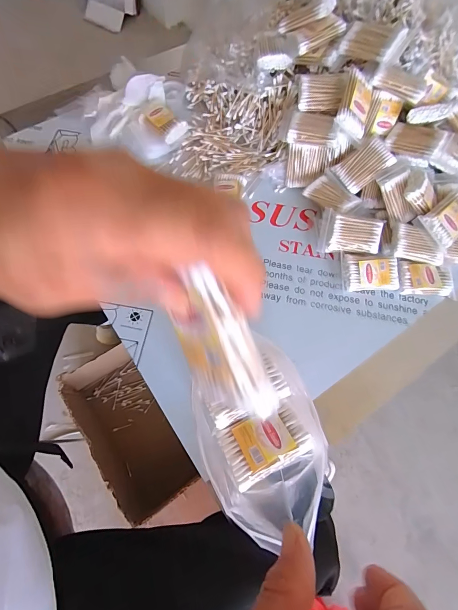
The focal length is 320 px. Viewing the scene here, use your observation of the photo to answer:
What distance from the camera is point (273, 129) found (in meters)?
0.543

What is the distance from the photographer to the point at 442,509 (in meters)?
0.743

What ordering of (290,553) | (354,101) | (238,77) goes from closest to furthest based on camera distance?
(290,553) → (354,101) → (238,77)

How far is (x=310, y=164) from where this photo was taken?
52.8 centimetres

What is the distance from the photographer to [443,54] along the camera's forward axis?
1.534 ft

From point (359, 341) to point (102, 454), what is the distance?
26.78 inches

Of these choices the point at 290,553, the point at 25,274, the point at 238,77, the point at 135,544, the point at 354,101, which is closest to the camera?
the point at 25,274

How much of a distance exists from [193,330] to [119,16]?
1.886 metres

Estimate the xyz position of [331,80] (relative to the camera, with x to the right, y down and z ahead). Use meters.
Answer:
(0.152, -0.334, 0.480)

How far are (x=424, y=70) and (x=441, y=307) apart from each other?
13.69 inches

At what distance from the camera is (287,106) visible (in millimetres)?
516

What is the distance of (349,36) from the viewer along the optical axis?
461 millimetres

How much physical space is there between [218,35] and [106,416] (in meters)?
0.860

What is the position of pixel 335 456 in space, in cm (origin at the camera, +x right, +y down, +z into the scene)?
(27.2, 38.8, 82.6)

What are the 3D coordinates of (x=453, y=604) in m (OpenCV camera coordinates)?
(0.502, 0.671, 0.723)

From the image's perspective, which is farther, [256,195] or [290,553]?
[256,195]

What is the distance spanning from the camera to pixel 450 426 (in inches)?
34.30

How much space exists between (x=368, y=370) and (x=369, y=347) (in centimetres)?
3.6

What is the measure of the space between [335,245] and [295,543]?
415 millimetres

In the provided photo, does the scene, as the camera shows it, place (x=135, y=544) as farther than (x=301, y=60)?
No

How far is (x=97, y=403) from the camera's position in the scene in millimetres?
840

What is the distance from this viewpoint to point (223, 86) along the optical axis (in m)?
0.555

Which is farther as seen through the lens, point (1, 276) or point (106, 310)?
point (106, 310)
